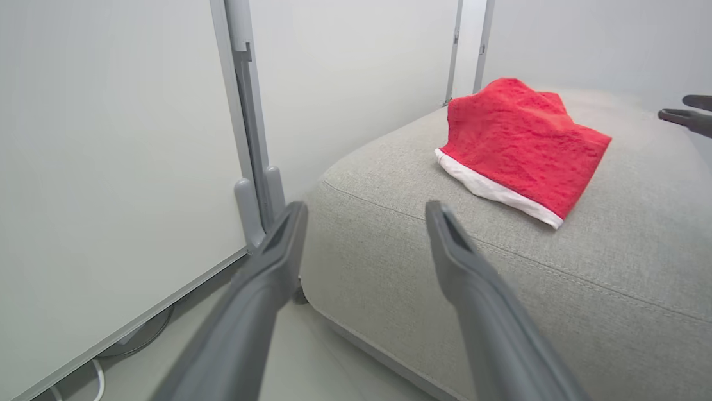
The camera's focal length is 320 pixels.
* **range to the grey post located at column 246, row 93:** 0.624 meters.
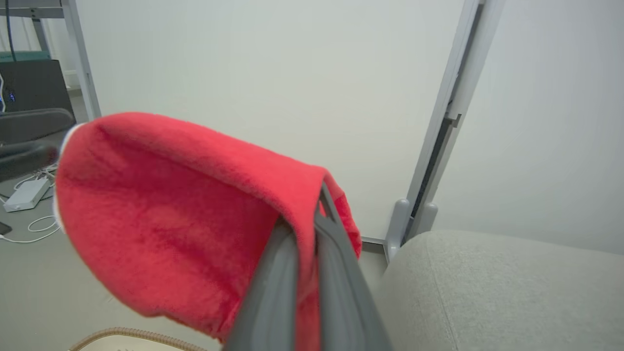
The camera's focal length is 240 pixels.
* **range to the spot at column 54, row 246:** 0.727 meters.
